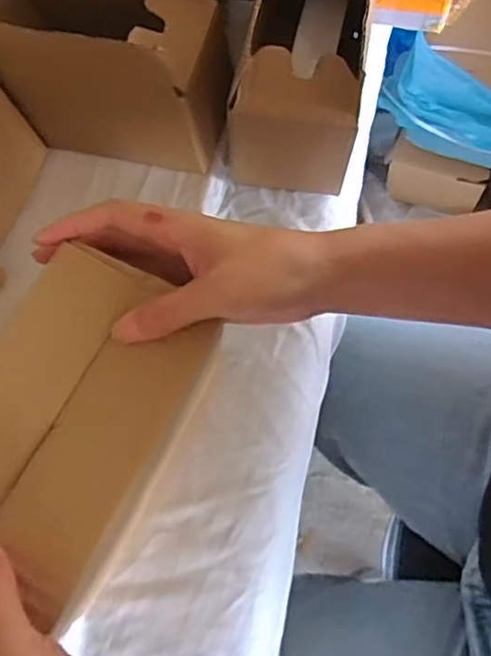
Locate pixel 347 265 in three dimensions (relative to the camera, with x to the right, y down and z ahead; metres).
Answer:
(0.054, -0.035, 0.334)

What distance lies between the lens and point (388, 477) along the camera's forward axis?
0.596 metres

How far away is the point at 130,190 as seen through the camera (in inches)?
21.59

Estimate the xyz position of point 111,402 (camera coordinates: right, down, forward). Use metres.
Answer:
(-0.066, 0.031, 0.346)

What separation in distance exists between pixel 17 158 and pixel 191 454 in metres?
0.272

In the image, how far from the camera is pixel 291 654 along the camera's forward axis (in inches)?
22.39

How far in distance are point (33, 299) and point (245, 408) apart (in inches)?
7.73

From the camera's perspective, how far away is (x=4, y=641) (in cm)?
28.8

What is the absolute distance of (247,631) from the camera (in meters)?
0.462

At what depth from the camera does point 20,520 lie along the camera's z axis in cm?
32.5

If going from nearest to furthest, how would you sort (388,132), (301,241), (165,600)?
(301,241), (165,600), (388,132)

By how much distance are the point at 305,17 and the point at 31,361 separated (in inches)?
14.96

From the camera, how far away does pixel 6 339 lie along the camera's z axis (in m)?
0.340

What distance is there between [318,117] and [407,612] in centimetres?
38.8

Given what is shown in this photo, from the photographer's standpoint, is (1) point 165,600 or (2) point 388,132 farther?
(2) point 388,132

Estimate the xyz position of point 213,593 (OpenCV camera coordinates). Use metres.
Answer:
(-0.017, 0.156, 0.460)

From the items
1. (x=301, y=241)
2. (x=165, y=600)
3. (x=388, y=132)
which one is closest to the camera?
(x=301, y=241)

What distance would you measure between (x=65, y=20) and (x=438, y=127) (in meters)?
0.550

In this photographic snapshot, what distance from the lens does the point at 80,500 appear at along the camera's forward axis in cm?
33.5

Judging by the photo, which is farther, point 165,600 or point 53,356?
point 165,600

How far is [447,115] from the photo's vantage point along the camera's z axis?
838 millimetres

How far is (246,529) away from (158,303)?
0.198m
